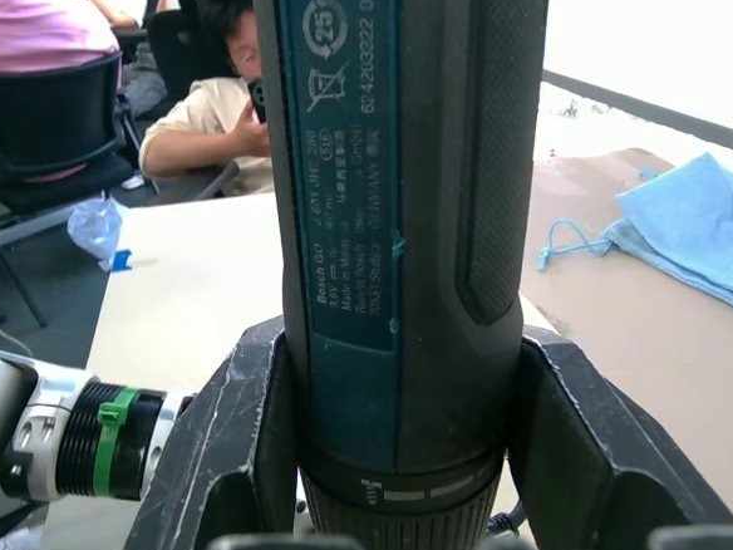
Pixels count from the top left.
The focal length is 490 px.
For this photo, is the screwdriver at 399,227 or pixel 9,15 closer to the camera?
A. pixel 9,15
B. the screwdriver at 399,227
B
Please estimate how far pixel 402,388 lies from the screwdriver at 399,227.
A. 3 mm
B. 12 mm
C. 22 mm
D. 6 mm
C
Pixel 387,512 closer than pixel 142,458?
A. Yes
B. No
A
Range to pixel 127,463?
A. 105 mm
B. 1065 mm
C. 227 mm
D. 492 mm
C
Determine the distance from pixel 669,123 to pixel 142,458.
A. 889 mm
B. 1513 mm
A
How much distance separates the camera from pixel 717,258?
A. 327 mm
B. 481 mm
B
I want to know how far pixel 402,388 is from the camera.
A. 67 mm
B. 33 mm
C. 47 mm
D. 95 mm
A
